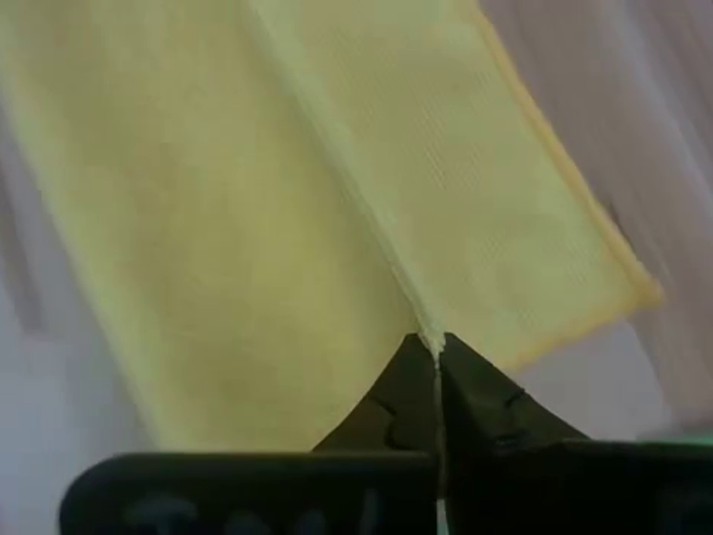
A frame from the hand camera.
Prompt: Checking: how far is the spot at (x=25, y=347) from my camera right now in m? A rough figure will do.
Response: The distance from the camera to the spot at (x=25, y=347) comes out to 0.16 m.

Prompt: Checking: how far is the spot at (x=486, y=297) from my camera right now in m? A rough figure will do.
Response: The distance from the camera to the spot at (x=486, y=297) comes out to 0.15 m.

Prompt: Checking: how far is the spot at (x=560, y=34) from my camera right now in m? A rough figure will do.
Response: The distance from the camera to the spot at (x=560, y=34) comes out to 0.16 m.

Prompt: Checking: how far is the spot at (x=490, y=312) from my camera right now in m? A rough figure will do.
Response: The distance from the camera to the spot at (x=490, y=312) comes out to 0.15 m.

